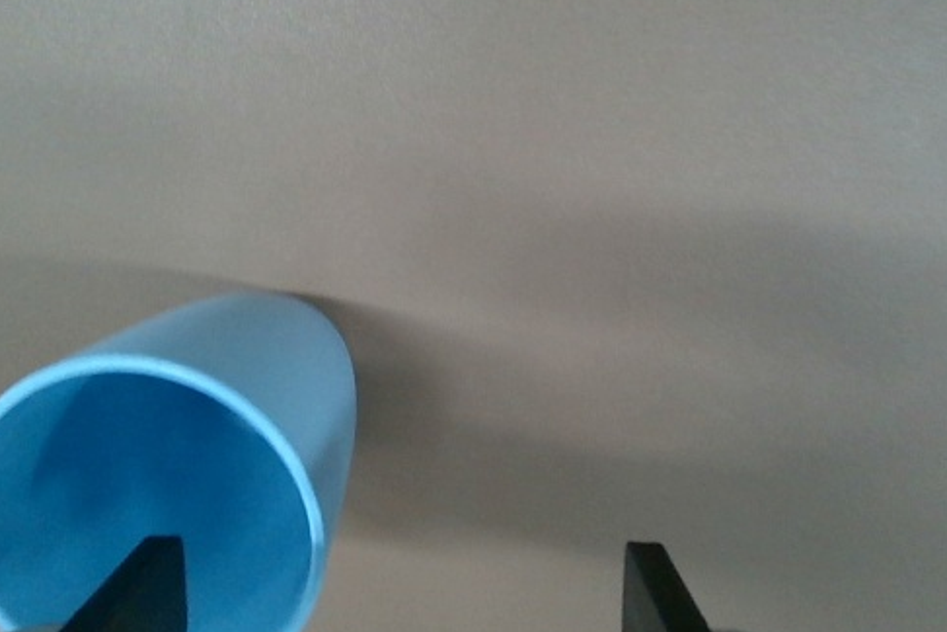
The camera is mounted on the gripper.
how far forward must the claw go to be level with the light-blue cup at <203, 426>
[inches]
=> 3.2 inches
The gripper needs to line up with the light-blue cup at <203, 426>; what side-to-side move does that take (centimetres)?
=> 7.2 centimetres left
